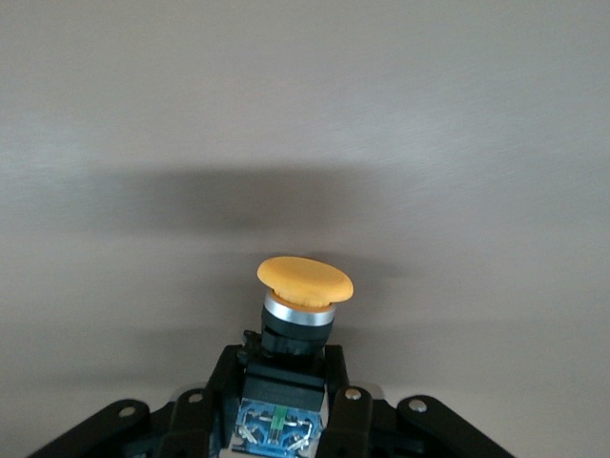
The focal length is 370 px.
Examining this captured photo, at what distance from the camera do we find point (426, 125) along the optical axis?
160 millimetres

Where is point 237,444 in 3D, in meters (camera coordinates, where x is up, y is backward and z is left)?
(-0.084, -0.144, 0.027)

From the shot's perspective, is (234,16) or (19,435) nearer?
(234,16)

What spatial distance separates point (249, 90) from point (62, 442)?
0.14 metres

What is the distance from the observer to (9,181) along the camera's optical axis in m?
0.17

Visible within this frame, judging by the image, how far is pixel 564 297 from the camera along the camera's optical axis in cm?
16.9

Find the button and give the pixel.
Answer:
(305, 286)

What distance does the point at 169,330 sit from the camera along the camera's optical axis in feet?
0.58

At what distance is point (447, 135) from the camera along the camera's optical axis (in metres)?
0.16

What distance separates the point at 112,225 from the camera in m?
0.17

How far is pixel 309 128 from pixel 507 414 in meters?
0.17

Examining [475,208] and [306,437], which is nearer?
[306,437]

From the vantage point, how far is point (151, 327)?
0.18m

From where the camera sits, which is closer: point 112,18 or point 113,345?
point 112,18

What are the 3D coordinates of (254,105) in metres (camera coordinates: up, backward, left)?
(0.055, -0.161, 0.023)

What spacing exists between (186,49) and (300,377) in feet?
0.47

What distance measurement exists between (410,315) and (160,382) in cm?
12.6

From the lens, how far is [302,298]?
0.458ft
